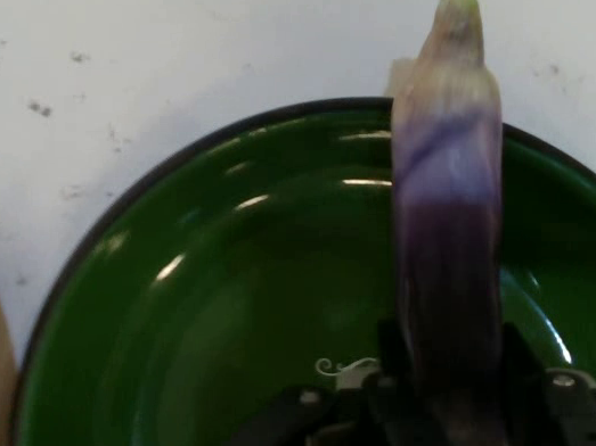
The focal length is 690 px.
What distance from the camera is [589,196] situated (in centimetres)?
21.4

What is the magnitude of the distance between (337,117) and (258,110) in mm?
42

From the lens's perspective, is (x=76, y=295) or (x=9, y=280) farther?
(x=9, y=280)

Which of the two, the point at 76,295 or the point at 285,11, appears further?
the point at 285,11

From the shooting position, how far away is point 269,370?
24.2cm

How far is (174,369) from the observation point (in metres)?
0.246

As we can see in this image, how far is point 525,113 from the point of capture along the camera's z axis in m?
0.247

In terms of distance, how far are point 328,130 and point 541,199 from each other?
0.241ft

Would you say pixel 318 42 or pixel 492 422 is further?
pixel 318 42

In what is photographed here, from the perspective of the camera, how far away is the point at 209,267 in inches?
9.75

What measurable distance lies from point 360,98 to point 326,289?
68 mm

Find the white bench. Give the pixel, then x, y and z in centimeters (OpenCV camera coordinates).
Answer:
(186, 49), at (-4.2, -6.5, 26.4)

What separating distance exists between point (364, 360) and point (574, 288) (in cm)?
7.5

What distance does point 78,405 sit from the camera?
236mm

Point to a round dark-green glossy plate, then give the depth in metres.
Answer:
(186, 344), 0.247 metres

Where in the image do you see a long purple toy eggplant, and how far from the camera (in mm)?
(449, 231), 156 mm

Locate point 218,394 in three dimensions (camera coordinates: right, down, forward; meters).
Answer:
(-0.028, 0.061, 0.243)

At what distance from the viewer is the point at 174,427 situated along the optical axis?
0.243 m

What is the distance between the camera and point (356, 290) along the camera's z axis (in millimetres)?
243

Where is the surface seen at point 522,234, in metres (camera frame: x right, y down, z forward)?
(0.076, 0.004, 0.232)
